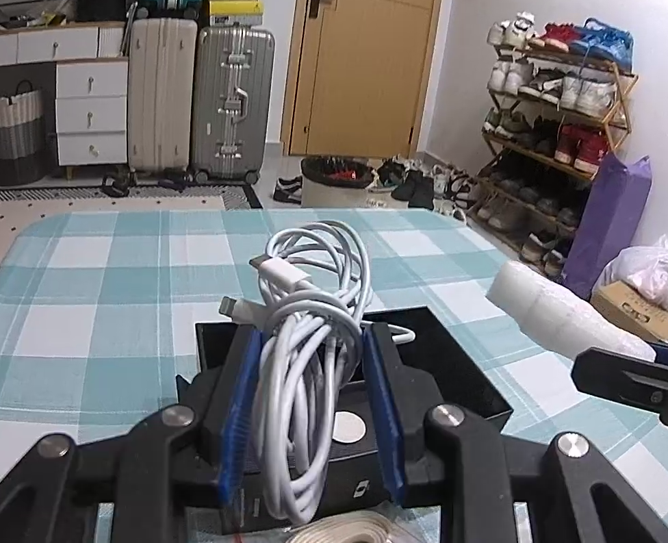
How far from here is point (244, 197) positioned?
5.895 feet

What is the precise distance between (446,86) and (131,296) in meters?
2.527

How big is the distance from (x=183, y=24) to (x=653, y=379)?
188.4cm

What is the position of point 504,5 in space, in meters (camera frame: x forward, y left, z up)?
(1.809, -0.948, 1.402)

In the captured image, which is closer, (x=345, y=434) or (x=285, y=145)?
(x=345, y=434)

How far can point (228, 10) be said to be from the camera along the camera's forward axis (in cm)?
158.0

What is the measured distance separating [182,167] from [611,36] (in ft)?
6.301

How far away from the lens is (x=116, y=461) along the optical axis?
67mm

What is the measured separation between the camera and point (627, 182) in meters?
1.155

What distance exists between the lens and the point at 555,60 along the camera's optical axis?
138.4 centimetres

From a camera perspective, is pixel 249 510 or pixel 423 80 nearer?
pixel 249 510

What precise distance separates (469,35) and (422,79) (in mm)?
458

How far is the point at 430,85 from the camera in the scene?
2.510 metres

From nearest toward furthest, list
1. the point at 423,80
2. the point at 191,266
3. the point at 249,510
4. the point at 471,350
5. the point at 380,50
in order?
1. the point at 249,510
2. the point at 471,350
3. the point at 191,266
4. the point at 380,50
5. the point at 423,80

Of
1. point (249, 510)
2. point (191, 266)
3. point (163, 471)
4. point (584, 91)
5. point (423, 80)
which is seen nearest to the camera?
point (163, 471)

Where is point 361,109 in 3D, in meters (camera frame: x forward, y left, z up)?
(2.468, -0.179, 0.999)

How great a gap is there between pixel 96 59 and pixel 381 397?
1.915 m

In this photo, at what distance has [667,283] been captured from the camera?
1.069 m

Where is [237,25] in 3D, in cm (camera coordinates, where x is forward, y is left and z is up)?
(161.0, 42.8, 108.8)

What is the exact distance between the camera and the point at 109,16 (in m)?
1.383

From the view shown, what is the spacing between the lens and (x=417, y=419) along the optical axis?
0.081 m

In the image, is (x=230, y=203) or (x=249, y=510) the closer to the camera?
(x=249, y=510)

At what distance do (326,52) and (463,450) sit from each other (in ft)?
8.156
